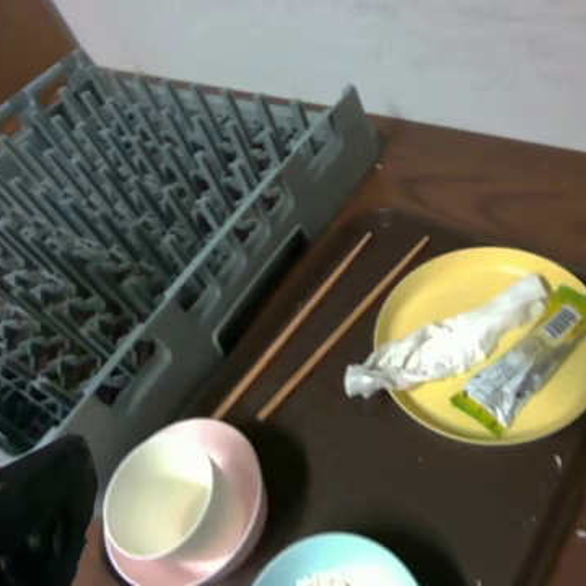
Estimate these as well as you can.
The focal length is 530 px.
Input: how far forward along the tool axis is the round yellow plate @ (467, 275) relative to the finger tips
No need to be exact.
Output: 0.37 meters.
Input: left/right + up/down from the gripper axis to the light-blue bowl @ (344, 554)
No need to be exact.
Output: 0.00 meters to the left and 0.22 meters down to line up with the light-blue bowl @ (344, 554).
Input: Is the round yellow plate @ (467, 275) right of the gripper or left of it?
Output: My answer: right.
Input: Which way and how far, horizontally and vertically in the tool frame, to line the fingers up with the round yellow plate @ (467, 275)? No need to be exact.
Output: The in-plane displacement from the gripper axis to the round yellow plate @ (467, 275) amounts to 0.11 meters to the right and 0.12 meters down.
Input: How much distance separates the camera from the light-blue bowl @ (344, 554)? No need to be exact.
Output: The depth is 0.34 meters.
